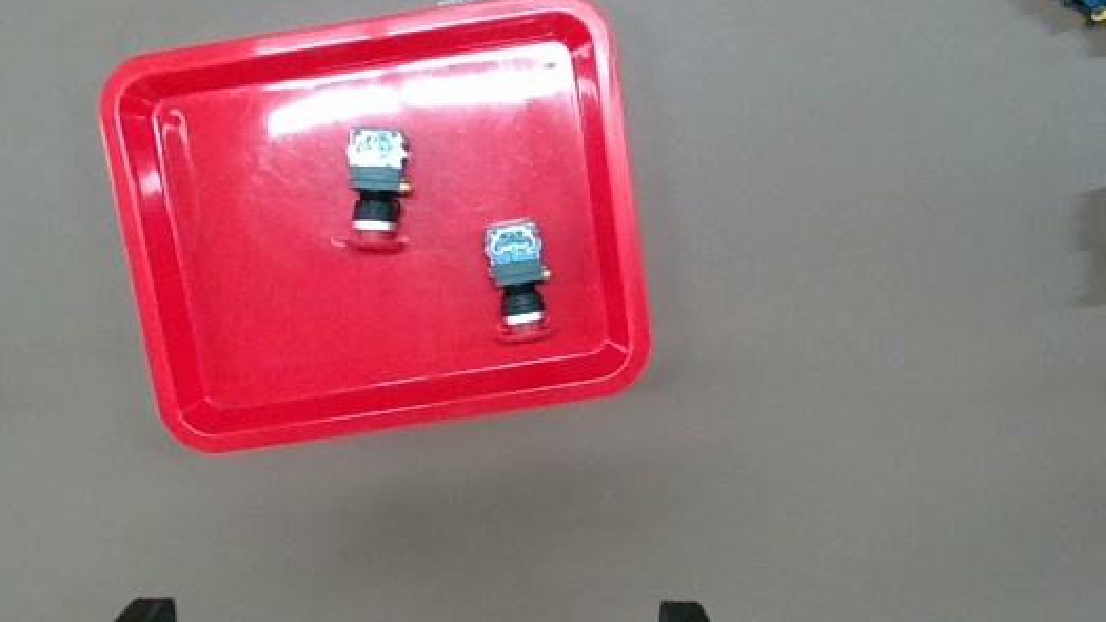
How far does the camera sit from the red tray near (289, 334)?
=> 56.8 centimetres
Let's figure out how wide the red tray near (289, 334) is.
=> 32.9 centimetres
